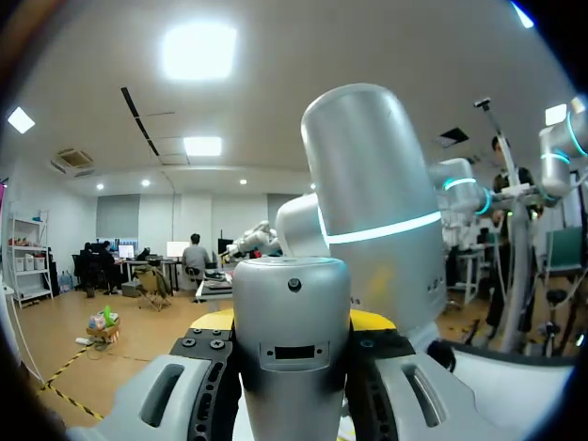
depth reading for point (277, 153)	3.40m.
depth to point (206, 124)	2.26m.
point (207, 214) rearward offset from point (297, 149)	1.27m.
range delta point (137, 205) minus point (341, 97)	3.96m.
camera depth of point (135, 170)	2.98m.
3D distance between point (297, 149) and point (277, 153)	0.38m.
